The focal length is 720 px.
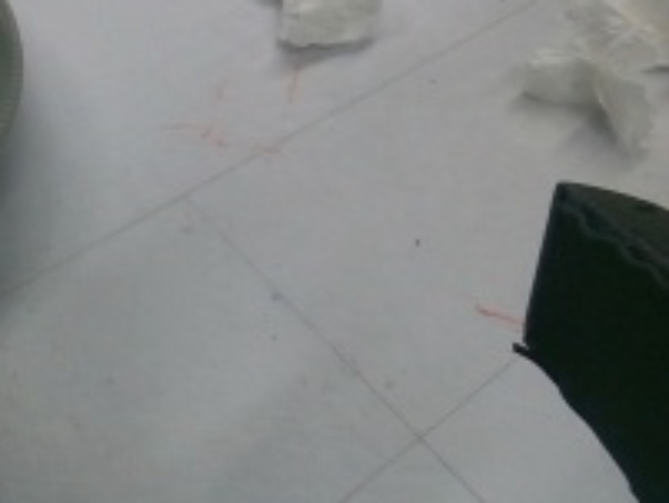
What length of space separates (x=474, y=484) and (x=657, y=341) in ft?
0.284

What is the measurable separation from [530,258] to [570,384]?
10.8 cm

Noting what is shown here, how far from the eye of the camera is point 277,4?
10.35 inches

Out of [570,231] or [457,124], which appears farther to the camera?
[457,124]

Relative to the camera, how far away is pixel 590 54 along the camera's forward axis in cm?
25.0

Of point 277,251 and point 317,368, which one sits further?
point 277,251

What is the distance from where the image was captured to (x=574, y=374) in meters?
0.099

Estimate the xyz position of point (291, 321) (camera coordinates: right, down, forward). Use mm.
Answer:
(-11, 18, 181)

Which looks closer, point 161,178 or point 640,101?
point 161,178

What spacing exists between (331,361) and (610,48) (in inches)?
5.90

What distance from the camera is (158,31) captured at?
0.247m

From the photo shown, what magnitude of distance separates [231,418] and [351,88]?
122 mm

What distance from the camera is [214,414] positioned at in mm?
162

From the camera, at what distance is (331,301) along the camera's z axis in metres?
0.187

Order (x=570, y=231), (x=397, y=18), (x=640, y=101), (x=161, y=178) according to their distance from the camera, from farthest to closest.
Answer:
(x=397, y=18)
(x=640, y=101)
(x=161, y=178)
(x=570, y=231)

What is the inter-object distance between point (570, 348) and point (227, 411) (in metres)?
0.087

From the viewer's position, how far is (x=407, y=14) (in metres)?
0.267

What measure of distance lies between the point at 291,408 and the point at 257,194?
67mm

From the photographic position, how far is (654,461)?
87mm

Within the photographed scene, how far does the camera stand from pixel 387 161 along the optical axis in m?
0.221

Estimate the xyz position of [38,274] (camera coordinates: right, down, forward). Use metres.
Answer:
(-0.077, 0.006, 0.177)

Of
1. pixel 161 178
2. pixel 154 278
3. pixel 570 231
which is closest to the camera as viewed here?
pixel 570 231

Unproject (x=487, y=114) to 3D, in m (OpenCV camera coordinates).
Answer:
(0.046, -0.042, 0.239)
